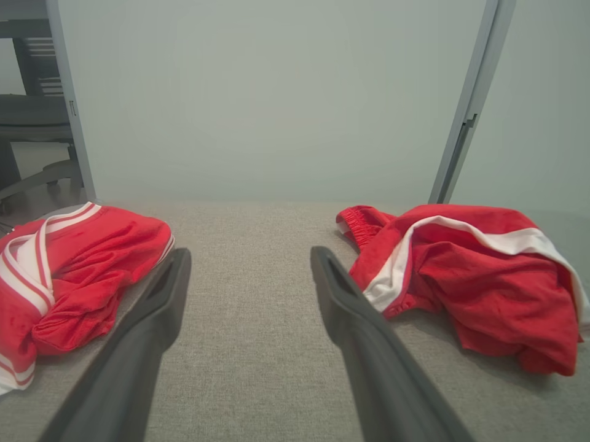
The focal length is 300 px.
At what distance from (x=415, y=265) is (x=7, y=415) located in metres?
0.326

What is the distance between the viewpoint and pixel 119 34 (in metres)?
0.637

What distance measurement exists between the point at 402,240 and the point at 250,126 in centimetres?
59.5

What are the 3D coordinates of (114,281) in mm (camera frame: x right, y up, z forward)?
(-151, -51, 235)

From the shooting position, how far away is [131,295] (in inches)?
10.69

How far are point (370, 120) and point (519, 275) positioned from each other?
0.637 metres

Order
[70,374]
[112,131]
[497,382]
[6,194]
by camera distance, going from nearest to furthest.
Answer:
[70,374], [497,382], [112,131], [6,194]

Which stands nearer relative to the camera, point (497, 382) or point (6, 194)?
point (497, 382)

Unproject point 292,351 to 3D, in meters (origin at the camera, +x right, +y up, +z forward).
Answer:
(-0.002, -0.106, 0.243)

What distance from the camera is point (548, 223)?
0.542 meters

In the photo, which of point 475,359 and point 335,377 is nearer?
point 335,377

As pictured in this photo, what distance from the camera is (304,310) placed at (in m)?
0.282

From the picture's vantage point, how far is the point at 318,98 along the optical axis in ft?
2.503

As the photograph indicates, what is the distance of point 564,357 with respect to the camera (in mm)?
223

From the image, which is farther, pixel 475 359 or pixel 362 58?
pixel 362 58

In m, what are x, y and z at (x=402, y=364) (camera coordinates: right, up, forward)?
(0.022, -0.030, 0.064)

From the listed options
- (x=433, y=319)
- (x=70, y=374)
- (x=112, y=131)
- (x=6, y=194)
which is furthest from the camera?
(x=6, y=194)

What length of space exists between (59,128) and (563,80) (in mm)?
1514

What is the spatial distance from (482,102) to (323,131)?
0.406m

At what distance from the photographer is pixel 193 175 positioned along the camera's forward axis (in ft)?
2.631

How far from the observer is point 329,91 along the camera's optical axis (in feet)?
2.491

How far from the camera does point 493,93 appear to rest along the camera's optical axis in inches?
32.14

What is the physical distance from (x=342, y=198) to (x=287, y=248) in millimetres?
515
